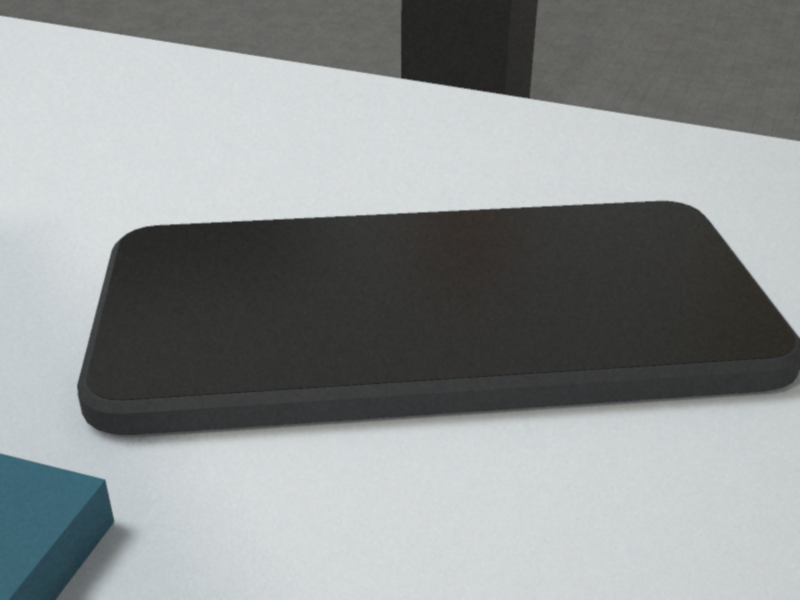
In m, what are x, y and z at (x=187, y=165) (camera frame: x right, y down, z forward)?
(-0.060, -0.038, 0.280)

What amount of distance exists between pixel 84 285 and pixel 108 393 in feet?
0.176

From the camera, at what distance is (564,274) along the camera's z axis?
0.217 meters

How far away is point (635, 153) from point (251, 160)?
11.2 cm

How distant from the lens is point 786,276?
0.233 metres

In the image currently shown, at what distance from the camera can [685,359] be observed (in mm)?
192

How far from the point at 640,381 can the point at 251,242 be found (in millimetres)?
94

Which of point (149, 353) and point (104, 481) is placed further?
point (149, 353)

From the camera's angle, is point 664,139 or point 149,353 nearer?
point 149,353

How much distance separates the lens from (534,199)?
0.264 meters

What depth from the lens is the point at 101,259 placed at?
0.778 feet

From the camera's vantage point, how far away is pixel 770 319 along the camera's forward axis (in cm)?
20.3

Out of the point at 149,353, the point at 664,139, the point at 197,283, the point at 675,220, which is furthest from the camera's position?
the point at 664,139

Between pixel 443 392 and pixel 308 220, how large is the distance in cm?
7.0

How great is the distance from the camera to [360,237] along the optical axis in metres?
0.230

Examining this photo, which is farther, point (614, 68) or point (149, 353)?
point (614, 68)

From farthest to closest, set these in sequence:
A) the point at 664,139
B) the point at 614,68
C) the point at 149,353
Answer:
the point at 614,68 → the point at 664,139 → the point at 149,353

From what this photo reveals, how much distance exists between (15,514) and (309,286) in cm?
8.0

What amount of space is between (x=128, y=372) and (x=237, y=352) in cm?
2.1

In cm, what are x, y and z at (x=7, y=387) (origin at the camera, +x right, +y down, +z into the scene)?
(-7.8, 1.7, 19.6)

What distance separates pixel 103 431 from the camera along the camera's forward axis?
0.600 ft

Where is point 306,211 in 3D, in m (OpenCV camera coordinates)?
(-0.024, -0.023, 0.258)

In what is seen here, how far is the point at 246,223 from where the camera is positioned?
0.773 ft
